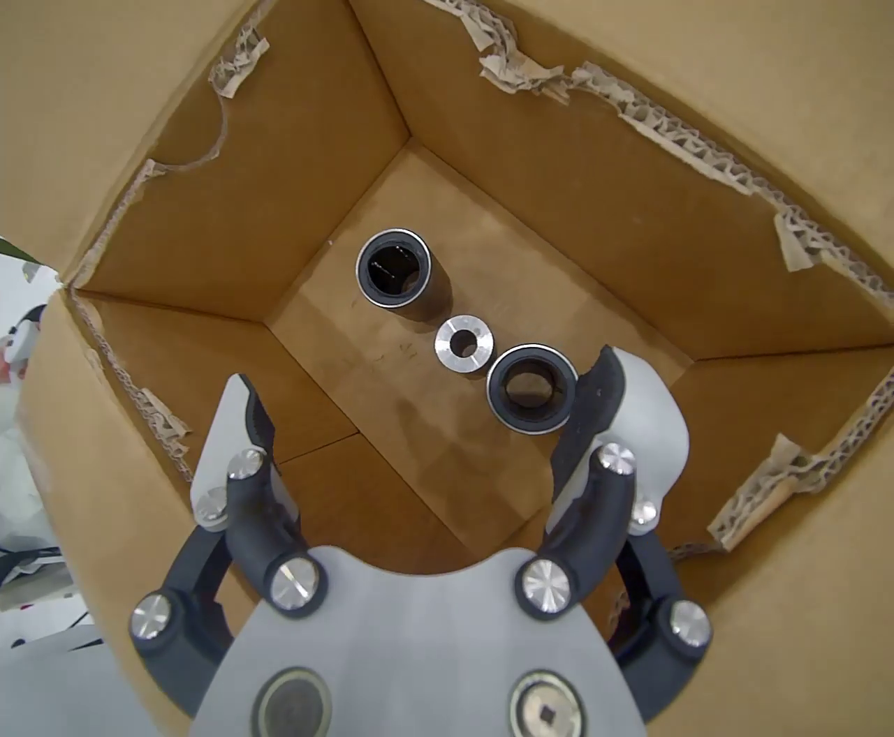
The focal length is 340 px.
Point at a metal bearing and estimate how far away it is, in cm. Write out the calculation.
Position in the image: (535, 413)
Edges: (532, 344), (532, 434)
Size in pixels = 434 − 344 = 90 px
Physical size ≈ 5.1 cm
Distance = focal length × physical size / size in pixels = 340 × 5.1 / 90 = 19.3 cm
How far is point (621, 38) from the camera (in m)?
0.099
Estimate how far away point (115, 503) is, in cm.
15.1
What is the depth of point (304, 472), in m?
0.196
